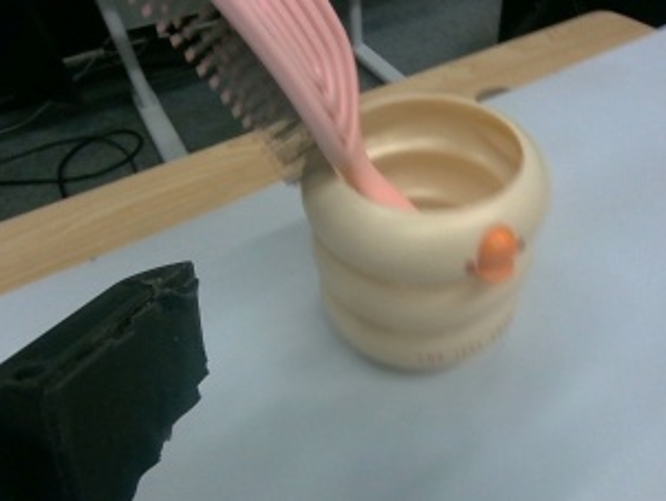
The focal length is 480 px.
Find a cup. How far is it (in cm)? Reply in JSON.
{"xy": [422, 270], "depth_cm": 17.4}
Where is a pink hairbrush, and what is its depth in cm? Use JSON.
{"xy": [294, 51], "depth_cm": 15.9}
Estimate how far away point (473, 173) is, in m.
0.235
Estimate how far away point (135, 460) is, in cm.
6.7
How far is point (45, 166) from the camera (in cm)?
136.4
